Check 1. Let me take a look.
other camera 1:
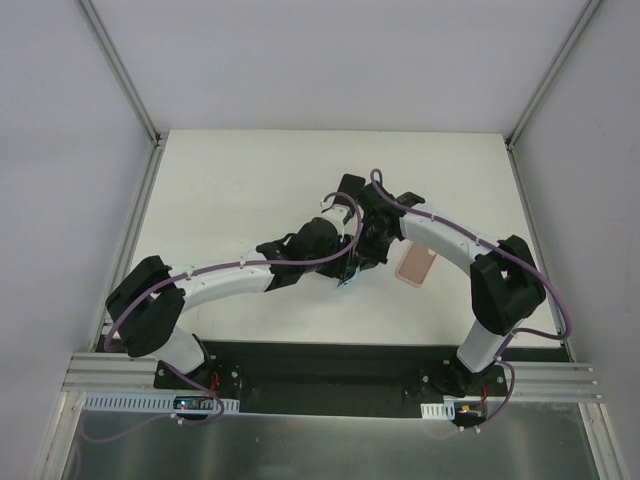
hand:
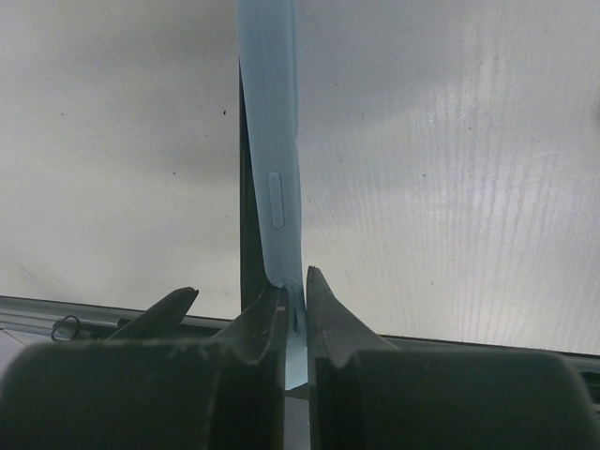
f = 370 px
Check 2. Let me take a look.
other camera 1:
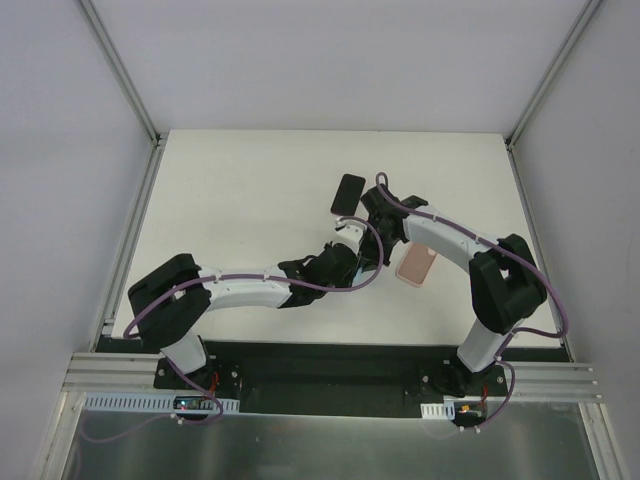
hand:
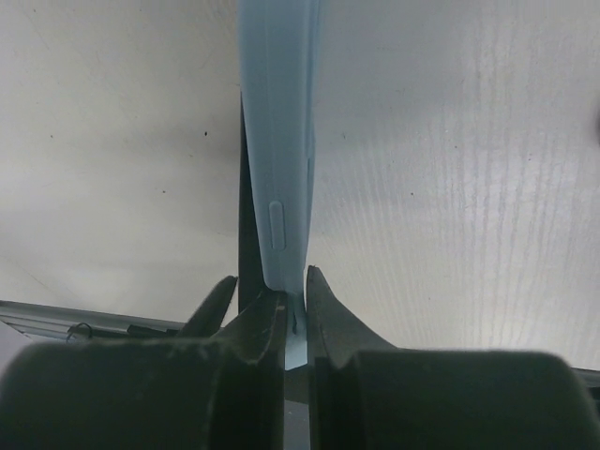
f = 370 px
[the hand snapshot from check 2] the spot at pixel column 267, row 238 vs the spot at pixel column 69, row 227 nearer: spot at pixel column 267, row 238
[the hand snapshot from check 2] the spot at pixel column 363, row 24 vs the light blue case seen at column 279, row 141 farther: spot at pixel column 363, row 24
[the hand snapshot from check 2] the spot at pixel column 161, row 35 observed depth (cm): 14.8
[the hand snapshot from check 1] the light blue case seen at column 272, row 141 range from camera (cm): 9.8
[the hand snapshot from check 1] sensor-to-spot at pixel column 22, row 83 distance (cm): 20.7
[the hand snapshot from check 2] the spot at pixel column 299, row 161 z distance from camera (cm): 9.8
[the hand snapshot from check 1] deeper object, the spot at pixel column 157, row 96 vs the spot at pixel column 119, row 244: spot at pixel column 119, row 244
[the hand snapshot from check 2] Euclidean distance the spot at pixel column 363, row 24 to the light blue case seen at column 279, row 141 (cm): 6.2
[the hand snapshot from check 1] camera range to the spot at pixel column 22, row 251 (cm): 37.9
